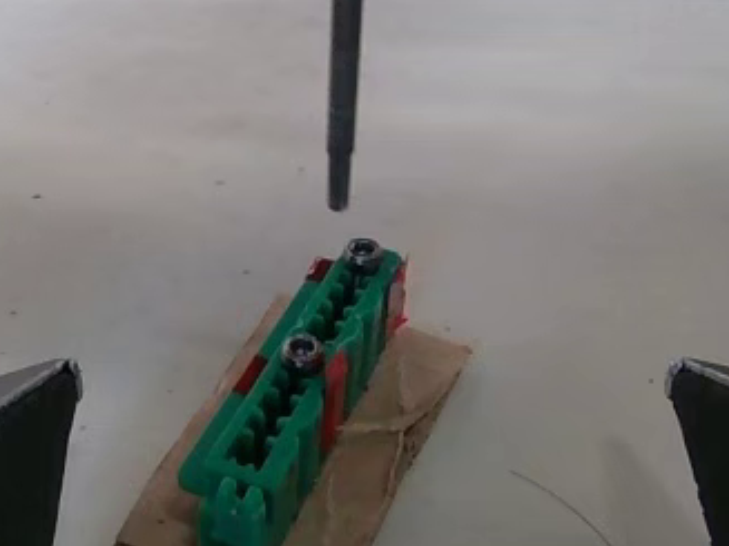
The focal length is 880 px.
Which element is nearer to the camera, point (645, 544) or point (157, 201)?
point (645, 544)

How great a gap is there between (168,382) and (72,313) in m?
0.023

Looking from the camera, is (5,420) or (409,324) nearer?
(5,420)

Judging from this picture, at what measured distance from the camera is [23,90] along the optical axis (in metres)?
0.197

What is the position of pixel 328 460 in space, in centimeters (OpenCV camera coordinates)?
(-0.5, 2.4, 11.1)

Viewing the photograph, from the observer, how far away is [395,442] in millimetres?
114

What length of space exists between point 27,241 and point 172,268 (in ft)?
0.091

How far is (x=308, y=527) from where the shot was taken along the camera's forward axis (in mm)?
103

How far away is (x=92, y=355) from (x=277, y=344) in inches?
1.28

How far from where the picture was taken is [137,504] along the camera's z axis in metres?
0.105

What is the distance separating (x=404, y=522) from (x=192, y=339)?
0.148ft

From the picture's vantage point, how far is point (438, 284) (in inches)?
5.77

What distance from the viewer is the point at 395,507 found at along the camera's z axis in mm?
111

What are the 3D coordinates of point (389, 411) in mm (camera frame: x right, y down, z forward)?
(3, 19, 118)

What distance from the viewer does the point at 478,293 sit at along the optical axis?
0.145 meters

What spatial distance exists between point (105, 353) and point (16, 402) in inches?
1.88

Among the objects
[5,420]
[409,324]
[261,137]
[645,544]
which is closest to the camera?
[5,420]

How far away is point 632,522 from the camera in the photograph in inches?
4.33

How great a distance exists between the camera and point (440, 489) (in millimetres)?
113

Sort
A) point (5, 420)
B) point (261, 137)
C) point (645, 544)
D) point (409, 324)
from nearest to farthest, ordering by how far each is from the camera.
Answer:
point (5, 420), point (645, 544), point (409, 324), point (261, 137)

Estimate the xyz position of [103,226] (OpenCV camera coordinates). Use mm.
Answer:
(-47, -8, 156)

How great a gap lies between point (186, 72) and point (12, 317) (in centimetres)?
9.0

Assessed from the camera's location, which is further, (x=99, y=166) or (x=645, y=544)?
(x=99, y=166)
